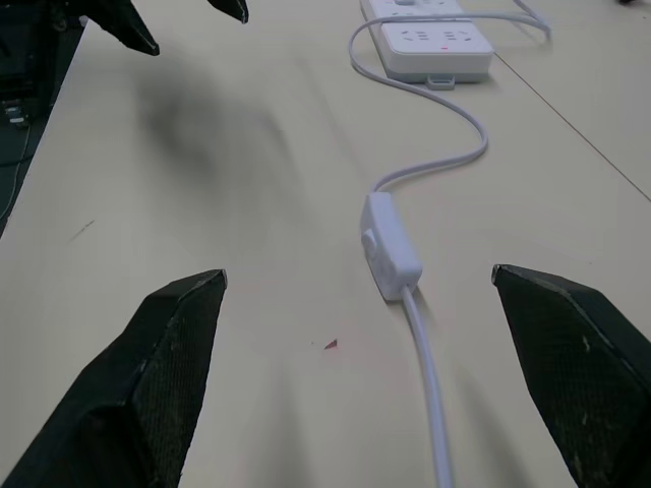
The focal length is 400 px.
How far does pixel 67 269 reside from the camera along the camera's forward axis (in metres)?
0.205

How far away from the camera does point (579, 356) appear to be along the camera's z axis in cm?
6.9

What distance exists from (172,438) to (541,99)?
14.88 inches

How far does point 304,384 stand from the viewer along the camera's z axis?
0.564ft

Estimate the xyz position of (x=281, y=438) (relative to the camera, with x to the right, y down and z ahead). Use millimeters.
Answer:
(-15, 77, 157)

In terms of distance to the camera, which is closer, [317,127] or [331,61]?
[317,127]

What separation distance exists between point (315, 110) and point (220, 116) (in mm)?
73

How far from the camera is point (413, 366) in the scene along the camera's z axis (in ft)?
0.586

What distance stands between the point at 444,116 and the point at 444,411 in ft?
0.750

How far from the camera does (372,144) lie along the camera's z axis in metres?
0.283

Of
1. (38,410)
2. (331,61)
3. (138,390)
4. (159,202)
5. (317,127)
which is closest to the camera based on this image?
(138,390)

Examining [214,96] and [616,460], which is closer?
[616,460]

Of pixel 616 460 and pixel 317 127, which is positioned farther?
pixel 317 127

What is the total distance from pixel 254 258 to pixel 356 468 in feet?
0.365

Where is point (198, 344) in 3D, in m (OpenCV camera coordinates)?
(-0.025, 0.021, 0.083)

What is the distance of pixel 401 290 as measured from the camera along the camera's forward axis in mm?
190

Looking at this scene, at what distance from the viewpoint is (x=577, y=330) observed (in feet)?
0.227

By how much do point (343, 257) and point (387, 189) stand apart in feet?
0.205

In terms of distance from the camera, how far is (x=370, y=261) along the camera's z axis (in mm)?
205

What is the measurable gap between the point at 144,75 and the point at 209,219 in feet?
0.604

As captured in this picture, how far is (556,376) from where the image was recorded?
0.075 meters

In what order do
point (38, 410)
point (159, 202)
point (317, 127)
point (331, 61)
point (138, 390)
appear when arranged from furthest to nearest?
1. point (331, 61)
2. point (317, 127)
3. point (159, 202)
4. point (38, 410)
5. point (138, 390)

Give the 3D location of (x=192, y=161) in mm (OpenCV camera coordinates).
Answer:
(-84, -55, 265)
